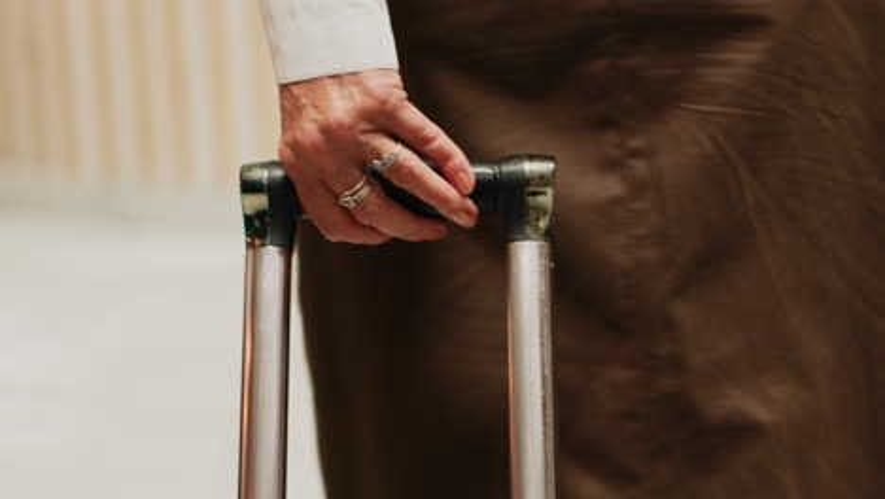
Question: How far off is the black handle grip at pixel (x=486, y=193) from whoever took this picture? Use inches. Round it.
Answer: I'd say 33 inches.

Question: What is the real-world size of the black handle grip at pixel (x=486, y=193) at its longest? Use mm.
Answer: Around 155 millimetres long.

